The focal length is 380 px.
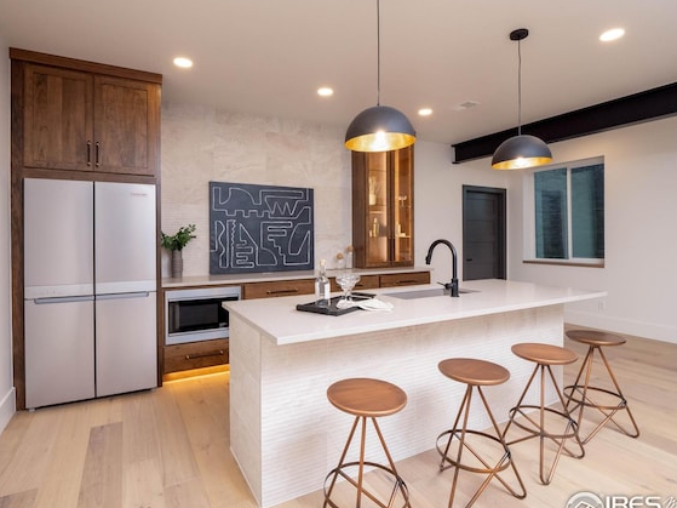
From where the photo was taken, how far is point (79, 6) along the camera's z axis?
2239mm

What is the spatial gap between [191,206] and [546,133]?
4.10 metres

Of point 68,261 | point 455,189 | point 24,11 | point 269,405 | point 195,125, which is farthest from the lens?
point 455,189

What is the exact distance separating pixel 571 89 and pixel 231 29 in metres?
3.10

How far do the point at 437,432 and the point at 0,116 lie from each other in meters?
3.51

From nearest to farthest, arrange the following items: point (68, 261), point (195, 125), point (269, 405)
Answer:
point (269, 405) < point (68, 261) < point (195, 125)

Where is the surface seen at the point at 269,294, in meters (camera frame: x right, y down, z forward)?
(-0.68, 0.39, 3.72)

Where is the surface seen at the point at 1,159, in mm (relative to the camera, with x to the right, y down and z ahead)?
(-2261, -634, 2480)

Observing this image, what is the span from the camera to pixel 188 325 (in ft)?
11.1

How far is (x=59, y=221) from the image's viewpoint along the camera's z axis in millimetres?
2746

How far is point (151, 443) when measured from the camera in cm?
233

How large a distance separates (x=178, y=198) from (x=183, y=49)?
154 centimetres

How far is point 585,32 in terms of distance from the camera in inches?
104

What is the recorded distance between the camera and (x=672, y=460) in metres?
2.23

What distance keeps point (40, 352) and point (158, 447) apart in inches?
49.5

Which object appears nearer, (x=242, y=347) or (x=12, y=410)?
(x=242, y=347)

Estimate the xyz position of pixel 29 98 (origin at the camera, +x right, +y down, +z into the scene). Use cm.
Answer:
(-226, -113, 270)

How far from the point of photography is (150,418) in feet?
8.70

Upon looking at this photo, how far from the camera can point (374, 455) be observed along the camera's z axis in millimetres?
2125

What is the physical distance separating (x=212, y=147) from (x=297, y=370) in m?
3.00

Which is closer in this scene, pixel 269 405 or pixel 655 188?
pixel 269 405

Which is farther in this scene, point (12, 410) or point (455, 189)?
point (455, 189)

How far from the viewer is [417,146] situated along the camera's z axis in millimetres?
5473
